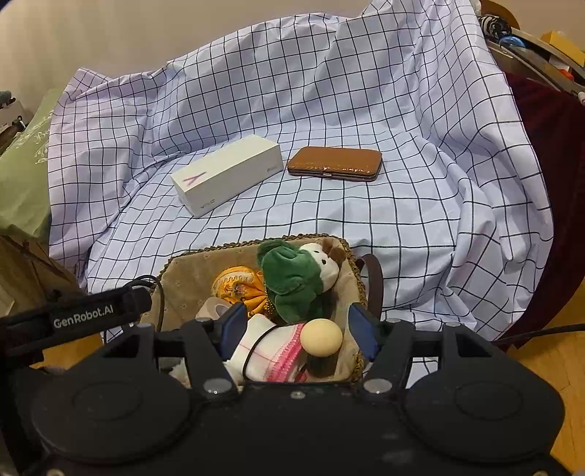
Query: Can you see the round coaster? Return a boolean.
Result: False
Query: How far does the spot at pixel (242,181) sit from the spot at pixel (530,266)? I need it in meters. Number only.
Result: 0.466
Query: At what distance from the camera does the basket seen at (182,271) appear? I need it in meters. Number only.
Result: 0.340
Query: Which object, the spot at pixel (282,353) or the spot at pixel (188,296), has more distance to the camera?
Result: spot at pixel (188,296)
